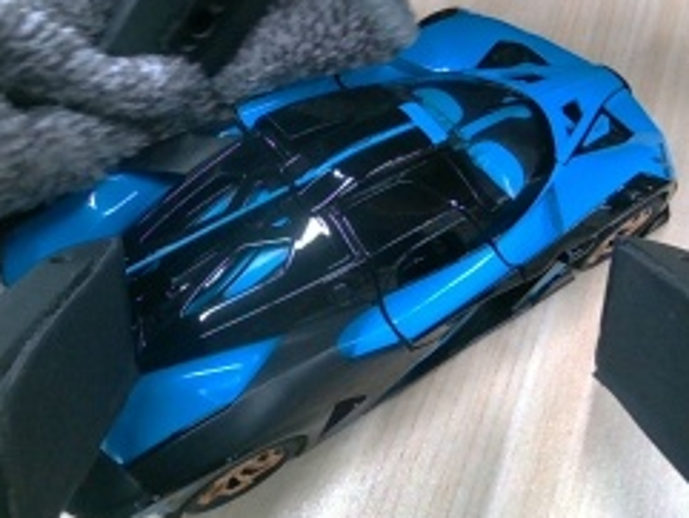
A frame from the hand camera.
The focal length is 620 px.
From this vantage point, how far off is the point at [661, 58]?
Answer: The depth is 18 cm.
Estimate, in the real 3D scene, the distance from the point at [573, 487] to the point at [150, 141].
Answer: approx 11 cm
How far is the point at [661, 58] to the toy car at [341, 236]?
Answer: Best guess: 13 cm.
From where this photo was taken, how far away is the toy car at [341, 236]?
Answer: 11 cm.
